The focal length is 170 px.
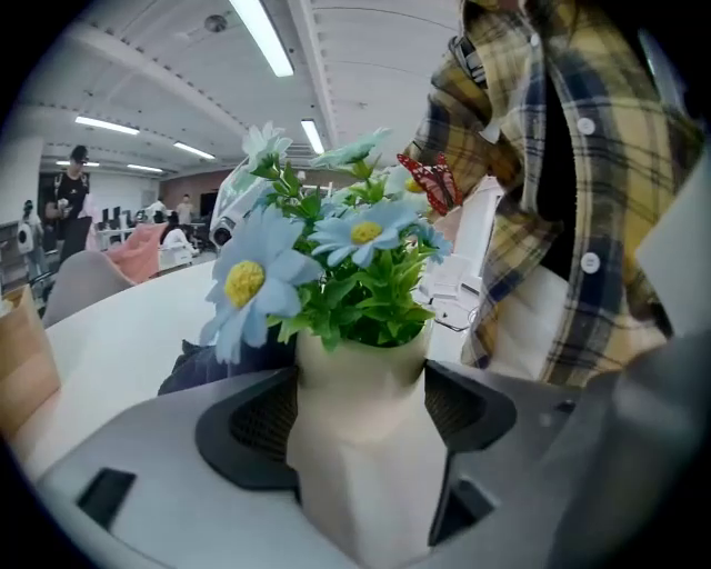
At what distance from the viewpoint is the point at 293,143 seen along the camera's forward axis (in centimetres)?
314.4

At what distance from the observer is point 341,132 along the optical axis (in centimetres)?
271.1

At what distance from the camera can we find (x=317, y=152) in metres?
2.963
